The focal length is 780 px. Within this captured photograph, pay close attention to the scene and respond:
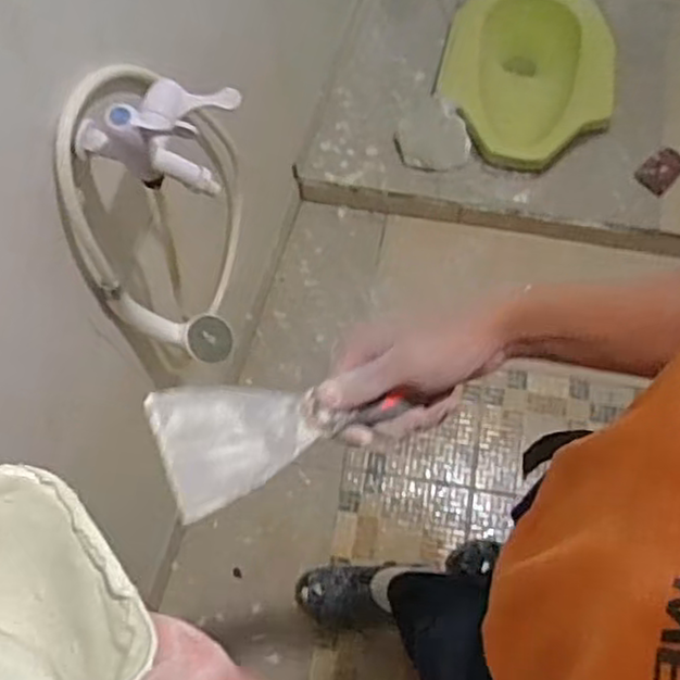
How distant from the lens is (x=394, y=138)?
163.7 centimetres

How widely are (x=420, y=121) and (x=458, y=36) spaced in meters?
0.257

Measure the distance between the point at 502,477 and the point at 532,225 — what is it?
1.800 ft

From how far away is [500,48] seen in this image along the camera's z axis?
180.4 cm

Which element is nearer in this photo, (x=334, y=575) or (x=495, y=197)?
(x=334, y=575)

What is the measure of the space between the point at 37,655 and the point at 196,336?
27.33 inches

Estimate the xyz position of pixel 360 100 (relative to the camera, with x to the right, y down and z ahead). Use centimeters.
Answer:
(4.4, -52.1, 169.8)

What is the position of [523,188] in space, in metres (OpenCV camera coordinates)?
(0.391, -0.323, 1.660)

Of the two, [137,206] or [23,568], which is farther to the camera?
[137,206]

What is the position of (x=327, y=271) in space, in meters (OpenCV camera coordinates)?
(-0.026, -0.147, 1.658)

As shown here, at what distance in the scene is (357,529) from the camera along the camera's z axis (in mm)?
1505

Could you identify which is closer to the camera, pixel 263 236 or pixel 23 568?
pixel 23 568

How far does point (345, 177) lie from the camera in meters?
1.631

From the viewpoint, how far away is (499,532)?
1533 mm

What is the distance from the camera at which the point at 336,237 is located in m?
1.656

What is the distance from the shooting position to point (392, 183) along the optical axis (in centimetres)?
162.9

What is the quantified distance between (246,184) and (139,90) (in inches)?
29.99

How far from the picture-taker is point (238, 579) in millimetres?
1423

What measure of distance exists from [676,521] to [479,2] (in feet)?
5.440

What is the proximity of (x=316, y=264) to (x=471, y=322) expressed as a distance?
0.362 meters

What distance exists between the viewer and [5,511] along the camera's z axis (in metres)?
0.345

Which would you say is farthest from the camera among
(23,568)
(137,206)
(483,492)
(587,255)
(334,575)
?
(587,255)

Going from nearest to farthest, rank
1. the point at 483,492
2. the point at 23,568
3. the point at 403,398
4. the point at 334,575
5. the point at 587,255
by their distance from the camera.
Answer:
1. the point at 23,568
2. the point at 403,398
3. the point at 334,575
4. the point at 483,492
5. the point at 587,255
